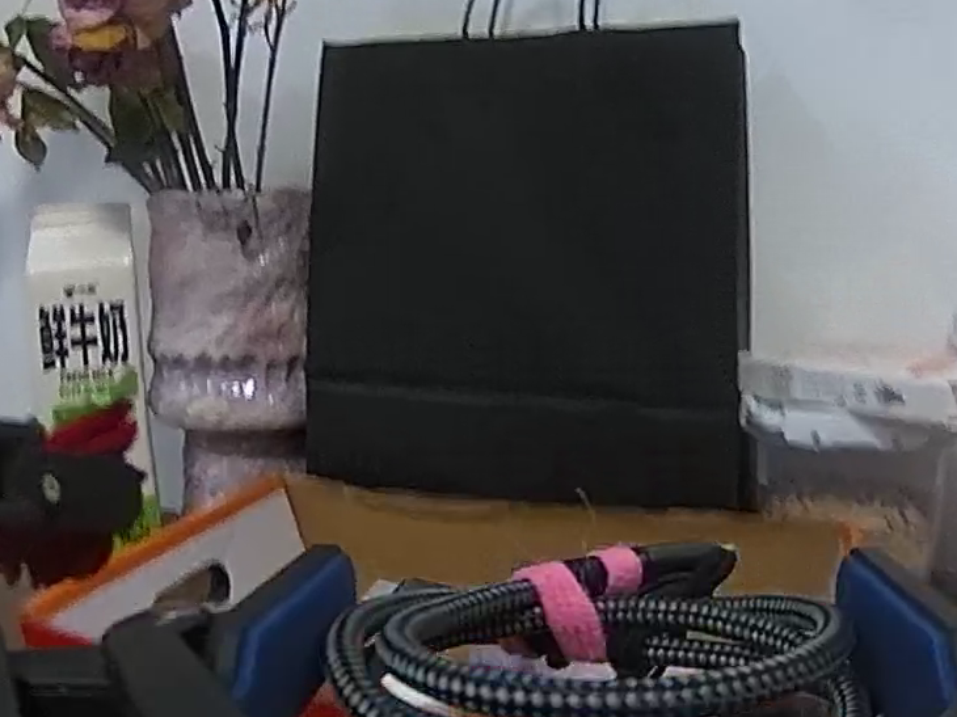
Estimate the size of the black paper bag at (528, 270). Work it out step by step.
Physical size ≈ 25.2 cm
Edge pixels: (528, 36), (528, 498)
Apparent size = 498 − 36 = 462 px
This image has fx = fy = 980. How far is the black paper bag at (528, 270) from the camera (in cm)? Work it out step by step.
Distance from the camera = focal length × physical size ÷ apparent size = 980 × 25.2 ÷ 462 = 53.5 cm
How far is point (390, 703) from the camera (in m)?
0.105
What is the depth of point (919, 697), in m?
0.102
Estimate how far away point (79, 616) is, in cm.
36.4
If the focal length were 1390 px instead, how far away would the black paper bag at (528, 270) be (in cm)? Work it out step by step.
Distance from the camera = focal length × physical size ÷ apparent size = 1390 × 25.2 ÷ 462 = 75.8 cm
